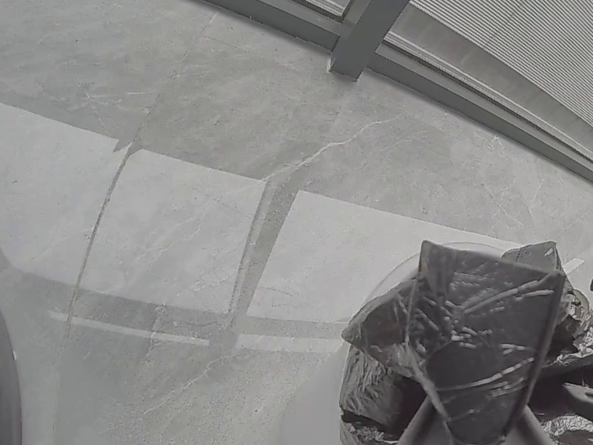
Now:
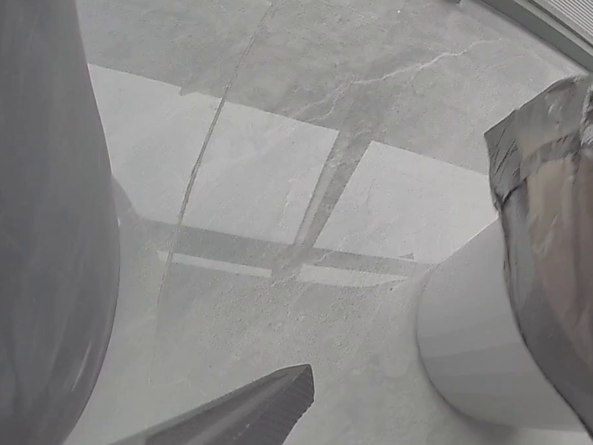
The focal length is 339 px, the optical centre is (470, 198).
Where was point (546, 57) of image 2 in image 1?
[452, 126]
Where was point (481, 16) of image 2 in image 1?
[379, 93]
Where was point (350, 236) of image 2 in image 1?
[217, 359]
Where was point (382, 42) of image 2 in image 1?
[262, 140]
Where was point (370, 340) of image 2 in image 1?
out of view
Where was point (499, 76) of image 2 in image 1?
[392, 158]
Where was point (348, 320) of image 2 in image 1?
[218, 441]
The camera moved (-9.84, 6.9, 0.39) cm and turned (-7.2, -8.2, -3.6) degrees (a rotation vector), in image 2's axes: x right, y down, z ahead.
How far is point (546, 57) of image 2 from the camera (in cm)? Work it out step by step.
Same point in image 1: (452, 126)
Lens distortion: too large to triangulate
Depth by eye ≈ 77.2 cm
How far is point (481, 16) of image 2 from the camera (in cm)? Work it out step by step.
Same point in image 1: (379, 93)
Lens distortion: too large to triangulate
Depth by eye ≈ 66.9 cm
